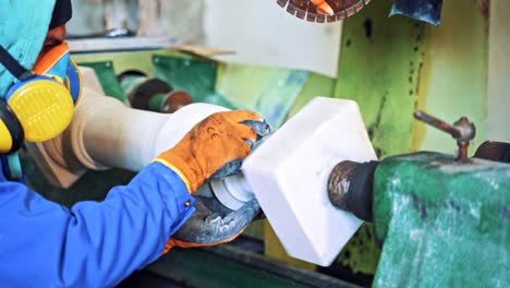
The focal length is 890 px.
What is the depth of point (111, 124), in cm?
172.8
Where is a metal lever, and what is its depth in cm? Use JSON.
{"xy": [453, 130], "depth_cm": 120.2}
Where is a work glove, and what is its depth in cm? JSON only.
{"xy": [215, 146], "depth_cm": 141.3}
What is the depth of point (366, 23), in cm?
199.1
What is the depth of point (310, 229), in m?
1.296
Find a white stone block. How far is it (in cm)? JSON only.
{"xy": [306, 178], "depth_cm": 128.4}
